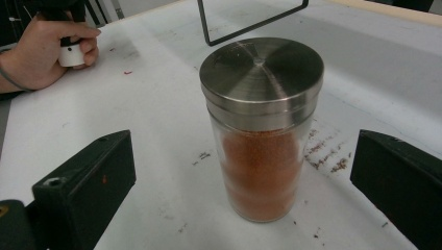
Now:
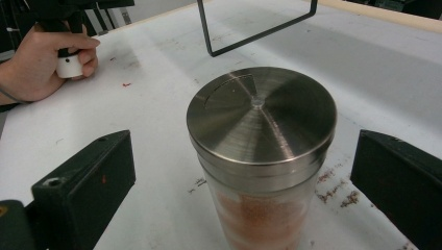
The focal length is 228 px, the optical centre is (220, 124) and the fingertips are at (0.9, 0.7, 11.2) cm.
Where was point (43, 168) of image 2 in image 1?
[52, 148]
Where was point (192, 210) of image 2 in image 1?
[197, 179]
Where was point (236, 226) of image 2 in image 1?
[240, 176]
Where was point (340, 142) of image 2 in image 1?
[331, 119]
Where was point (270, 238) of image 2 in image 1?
[269, 185]
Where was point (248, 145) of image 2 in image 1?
[252, 90]
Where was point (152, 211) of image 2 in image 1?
[159, 182]
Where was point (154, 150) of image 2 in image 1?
[158, 129]
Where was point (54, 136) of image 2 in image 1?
[60, 121]
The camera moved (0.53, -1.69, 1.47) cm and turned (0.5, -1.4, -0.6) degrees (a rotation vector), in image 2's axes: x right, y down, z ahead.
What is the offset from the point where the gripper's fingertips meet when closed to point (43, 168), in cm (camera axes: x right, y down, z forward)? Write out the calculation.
In image 1: (52, 148)
Lens distortion: small
Corrected for the turn = (52, 148) rotated by (-0.5, 1.4, 0.6) degrees = (60, 148)
Disparity in y = 148 - 168 = -20 px
Pixels from centre = 148 - 124 = 24 px
Depth = (focal length * move down - pixels from centre * move ahead) / disparity = (228 * (-1.69) - 24 * 1.47) / (-20) = (-385.32 - 35.28) / (-20) = -420.6 / (-20) = 21.0 cm
Right of the camera: about -16.6 cm
Down from the camera: about 4.1 cm
Offset = (right, down, depth) - fingertips = (-16.6, 4.1, 21.0) - (0.9, 0.7, 11.2) = (-17.5, 3.4, 9.8) cm
Is that point where the fingertips would close? no
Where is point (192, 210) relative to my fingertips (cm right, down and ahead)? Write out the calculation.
In image 1: (197, 179)
Lens distortion: small
Corrected for the turn = (197, 179) rotated by (-0.5, 1.4, 0.6) degrees = (202, 181)
Disparity in y = 181 - 210 = -29 px
Pixels from centre = 181 - 124 = 57 px
Depth = (focal length * move down - pixels from centre * move ahead) / disparity = (228 * (-1.69) - 57 * 1.47) / (-29) = (-385.32 - 83.79) / (-29) = -469.11 / (-29) = 16.2 cm
Right of the camera = (x - centre x) * depth / focal length = (192 - 220) * 16.2 / 228 = -2.0 cm
Down from the camera = (y - centre y) * depth / focal length = (210 - 124) * 16.2 / 228 = 6.1 cm
Offset = (right, down, depth) - fingertips = (-2.0, 6.1, 16.2) - (0.9, 0.7, 11.2) = (-2.9, 5.4, 5.0) cm
Is that point where the fingertips would close? no
